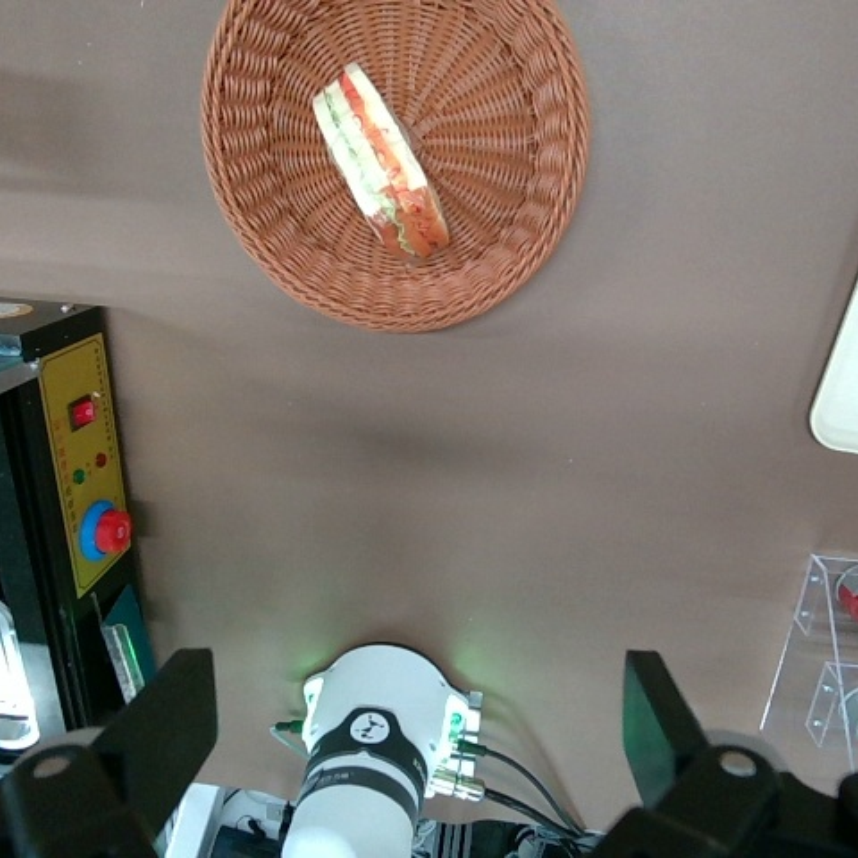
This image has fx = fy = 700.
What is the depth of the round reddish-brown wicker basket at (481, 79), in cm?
54.0
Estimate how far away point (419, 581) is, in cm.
73.8
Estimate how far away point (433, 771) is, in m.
0.70
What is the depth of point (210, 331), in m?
0.65
